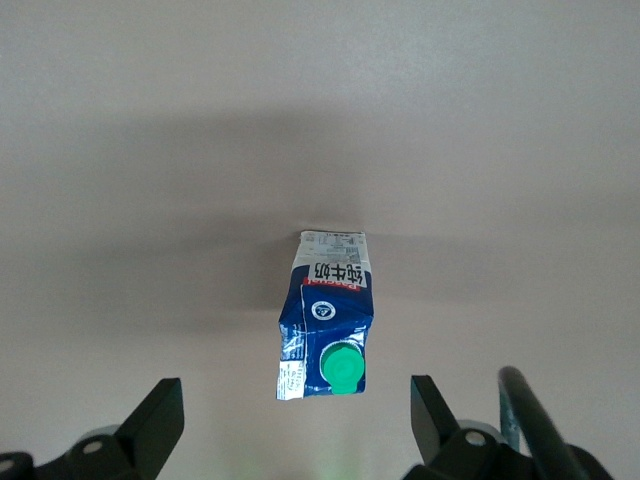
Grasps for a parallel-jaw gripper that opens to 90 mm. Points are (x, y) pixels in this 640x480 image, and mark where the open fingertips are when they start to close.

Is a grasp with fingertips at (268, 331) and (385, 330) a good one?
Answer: Yes

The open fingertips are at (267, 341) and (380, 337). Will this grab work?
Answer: Yes

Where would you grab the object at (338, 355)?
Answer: [[267, 343], [378, 343]]

